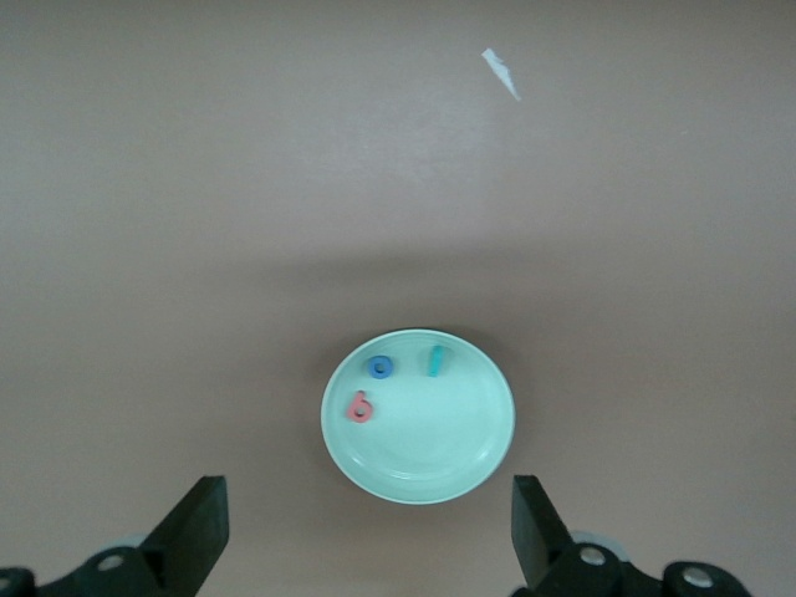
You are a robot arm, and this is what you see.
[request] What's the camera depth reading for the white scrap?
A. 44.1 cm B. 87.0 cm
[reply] A. 44.1 cm
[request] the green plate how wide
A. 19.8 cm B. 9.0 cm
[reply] A. 19.8 cm
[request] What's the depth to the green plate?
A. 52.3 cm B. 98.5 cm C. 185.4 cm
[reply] A. 52.3 cm
